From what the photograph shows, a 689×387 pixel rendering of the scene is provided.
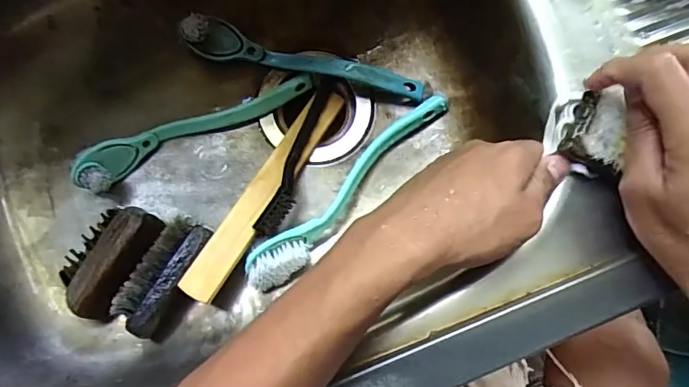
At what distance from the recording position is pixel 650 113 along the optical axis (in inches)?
9.89

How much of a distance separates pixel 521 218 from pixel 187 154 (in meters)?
0.306

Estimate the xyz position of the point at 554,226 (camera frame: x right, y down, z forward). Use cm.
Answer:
(14.2, 2.2, 30.6)

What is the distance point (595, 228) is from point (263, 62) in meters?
0.315

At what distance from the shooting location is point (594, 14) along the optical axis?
12.68 inches

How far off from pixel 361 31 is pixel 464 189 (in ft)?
0.815

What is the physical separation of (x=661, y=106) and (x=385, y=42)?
265 millimetres

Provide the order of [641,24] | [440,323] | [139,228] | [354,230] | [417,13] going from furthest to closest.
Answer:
[417,13] → [139,228] → [641,24] → [440,323] → [354,230]

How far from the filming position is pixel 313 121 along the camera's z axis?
0.429 metres

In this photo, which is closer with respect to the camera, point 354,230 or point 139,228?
point 354,230

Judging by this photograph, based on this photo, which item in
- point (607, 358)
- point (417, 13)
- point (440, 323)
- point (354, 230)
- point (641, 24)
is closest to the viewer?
point (354, 230)

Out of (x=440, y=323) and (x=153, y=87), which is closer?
(x=440, y=323)

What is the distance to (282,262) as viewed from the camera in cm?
38.1

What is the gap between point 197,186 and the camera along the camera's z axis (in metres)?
0.426

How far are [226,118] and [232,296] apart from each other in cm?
16.4

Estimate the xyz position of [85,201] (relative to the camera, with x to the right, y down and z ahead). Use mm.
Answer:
(-242, 7, 424)

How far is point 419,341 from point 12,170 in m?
0.372

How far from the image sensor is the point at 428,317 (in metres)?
0.296

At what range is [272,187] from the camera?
1.336ft

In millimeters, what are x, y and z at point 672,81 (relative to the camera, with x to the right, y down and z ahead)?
(171, -58, 237)

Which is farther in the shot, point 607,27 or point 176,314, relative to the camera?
point 176,314

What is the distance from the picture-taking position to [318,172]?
430 millimetres

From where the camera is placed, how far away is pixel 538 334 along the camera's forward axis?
28.9 centimetres
